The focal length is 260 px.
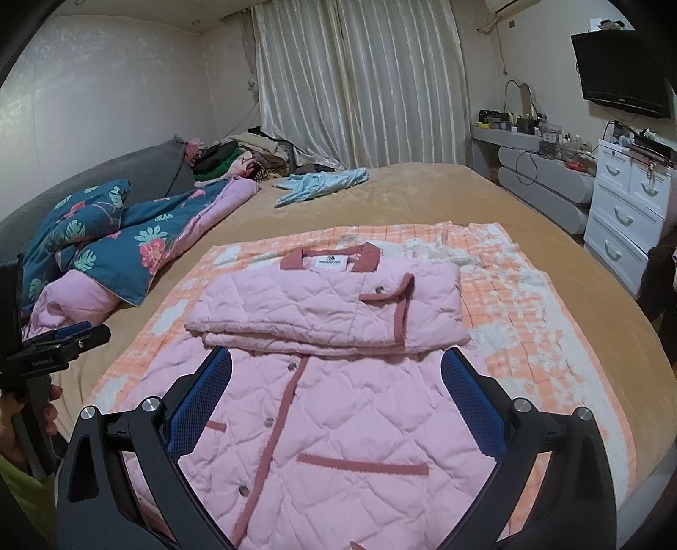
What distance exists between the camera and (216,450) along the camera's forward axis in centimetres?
24.3

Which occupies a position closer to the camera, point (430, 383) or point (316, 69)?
point (430, 383)

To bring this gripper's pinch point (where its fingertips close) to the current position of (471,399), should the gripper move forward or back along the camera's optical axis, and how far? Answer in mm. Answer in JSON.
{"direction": "back", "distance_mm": 51}

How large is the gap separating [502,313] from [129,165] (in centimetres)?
221.0

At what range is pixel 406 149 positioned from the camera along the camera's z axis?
2486mm

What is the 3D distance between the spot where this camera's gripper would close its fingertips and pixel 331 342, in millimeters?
246

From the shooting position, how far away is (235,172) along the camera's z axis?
1878 mm

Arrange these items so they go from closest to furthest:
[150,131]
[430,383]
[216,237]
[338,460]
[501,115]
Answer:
[338,460] → [430,383] → [216,237] → [150,131] → [501,115]

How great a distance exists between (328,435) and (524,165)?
2.11m

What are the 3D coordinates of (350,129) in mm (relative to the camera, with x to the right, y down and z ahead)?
(151, -1553, 2410)

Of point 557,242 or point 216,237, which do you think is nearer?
point 557,242

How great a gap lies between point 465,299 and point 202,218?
1077 mm

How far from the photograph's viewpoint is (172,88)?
1.71 metres

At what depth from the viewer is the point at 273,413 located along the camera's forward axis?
11.66 inches

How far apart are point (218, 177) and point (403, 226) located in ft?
5.92

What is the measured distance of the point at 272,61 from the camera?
6.572 ft

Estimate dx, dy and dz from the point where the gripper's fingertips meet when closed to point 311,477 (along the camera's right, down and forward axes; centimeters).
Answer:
(-2.8, 17.5, 8.6)

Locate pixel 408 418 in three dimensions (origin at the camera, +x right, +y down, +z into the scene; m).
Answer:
(0.084, 0.165, 0.265)

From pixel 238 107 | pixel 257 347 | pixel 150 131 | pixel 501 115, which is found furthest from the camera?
pixel 238 107

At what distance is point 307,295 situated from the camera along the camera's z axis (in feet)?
1.42

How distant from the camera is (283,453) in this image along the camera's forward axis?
24.6cm

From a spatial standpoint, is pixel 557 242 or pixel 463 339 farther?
pixel 557 242

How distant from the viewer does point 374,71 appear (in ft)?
6.63

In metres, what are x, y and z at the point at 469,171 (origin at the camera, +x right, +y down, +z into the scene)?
(0.807, -0.645, 1.336)

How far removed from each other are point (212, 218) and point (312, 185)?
536 mm

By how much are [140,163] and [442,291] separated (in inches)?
83.75

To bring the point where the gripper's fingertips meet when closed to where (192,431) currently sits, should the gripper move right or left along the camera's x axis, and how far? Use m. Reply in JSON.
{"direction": "left", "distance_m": 0.051}
